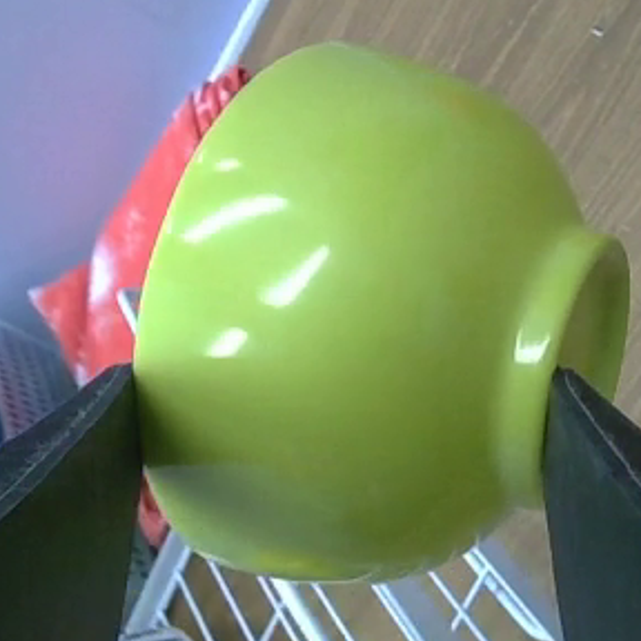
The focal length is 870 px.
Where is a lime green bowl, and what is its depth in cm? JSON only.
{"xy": [377, 270], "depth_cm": 13.1}
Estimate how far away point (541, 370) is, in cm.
13.5
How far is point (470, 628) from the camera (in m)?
0.368
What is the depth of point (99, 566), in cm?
11.4
